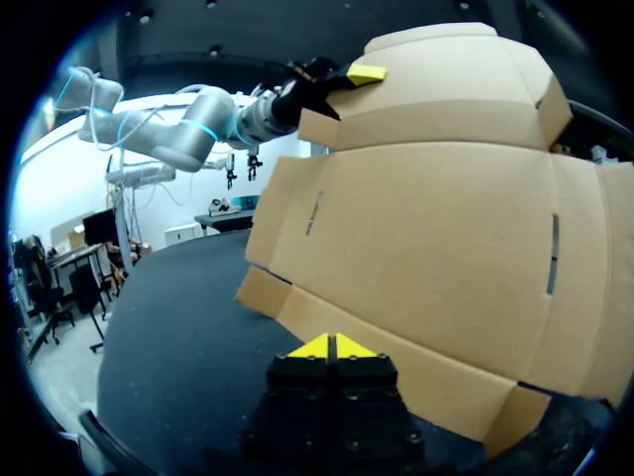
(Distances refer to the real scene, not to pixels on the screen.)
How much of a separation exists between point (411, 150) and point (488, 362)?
0.509ft

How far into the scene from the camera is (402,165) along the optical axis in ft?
0.469

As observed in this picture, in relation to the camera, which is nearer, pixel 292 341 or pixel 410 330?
pixel 410 330

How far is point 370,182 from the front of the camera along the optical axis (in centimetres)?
16.0

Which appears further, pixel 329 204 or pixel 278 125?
pixel 278 125

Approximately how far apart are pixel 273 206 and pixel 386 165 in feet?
0.466

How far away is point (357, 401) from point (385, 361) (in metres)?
0.025

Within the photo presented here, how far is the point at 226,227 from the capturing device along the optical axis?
115.5 centimetres

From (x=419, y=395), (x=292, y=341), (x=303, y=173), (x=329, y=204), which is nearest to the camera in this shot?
(x=419, y=395)

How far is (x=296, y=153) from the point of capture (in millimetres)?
3425

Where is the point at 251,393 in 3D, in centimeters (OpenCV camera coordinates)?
(-4.9, 8.4, 9.9)

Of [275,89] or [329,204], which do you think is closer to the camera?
[329,204]

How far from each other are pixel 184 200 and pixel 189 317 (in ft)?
9.468

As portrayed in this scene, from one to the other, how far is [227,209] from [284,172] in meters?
1.624

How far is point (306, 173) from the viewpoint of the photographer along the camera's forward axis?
219 millimetres

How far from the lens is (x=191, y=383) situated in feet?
0.313

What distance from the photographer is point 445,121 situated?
0.395ft

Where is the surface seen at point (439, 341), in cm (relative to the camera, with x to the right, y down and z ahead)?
(6.2, 5.0, 10.1)

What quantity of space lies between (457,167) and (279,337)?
0.184 metres

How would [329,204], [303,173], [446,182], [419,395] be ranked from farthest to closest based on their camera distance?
1. [303,173]
2. [329,204]
3. [446,182]
4. [419,395]

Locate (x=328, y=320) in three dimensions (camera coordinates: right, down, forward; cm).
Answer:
(-0.3, 5.1, 15.5)

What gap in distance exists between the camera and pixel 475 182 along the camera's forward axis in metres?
0.102

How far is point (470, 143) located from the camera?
0.107 m
